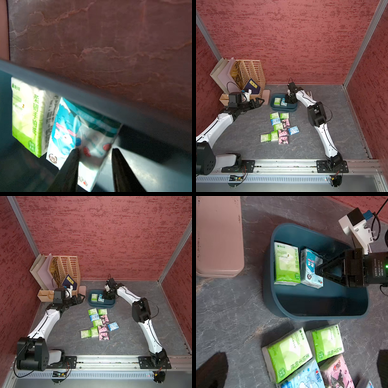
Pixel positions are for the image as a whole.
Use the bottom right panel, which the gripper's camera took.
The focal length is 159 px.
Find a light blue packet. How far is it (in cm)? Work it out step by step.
Location: (308, 261)
Edge pixels: (311, 250), (312, 287)
Size in the image = √((312 - 311)² + (287 - 250)²) = 37 px
Actual size ≈ 7.5 cm
Distance from the camera = focal length × actual size / size in the image = 159 × 7.5 / 37 = 32.2 cm
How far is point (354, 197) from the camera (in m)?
0.60
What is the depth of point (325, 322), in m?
0.35
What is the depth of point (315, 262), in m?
0.35
